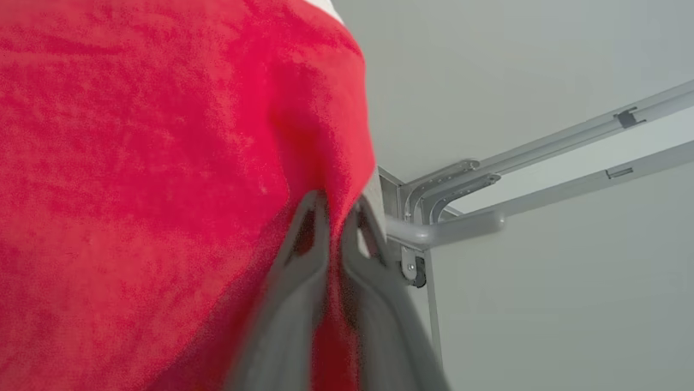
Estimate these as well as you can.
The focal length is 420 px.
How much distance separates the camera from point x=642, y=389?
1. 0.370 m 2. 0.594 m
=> 2.
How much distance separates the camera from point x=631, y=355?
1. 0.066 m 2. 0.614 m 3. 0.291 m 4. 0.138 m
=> 2.
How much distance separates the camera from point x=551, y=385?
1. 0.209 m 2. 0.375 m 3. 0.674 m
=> 3.
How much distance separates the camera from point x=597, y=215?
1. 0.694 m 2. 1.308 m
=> 1.
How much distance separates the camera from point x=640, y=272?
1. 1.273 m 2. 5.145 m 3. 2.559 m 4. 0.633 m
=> 4.
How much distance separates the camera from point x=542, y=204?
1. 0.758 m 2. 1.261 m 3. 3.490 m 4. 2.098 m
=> 1.
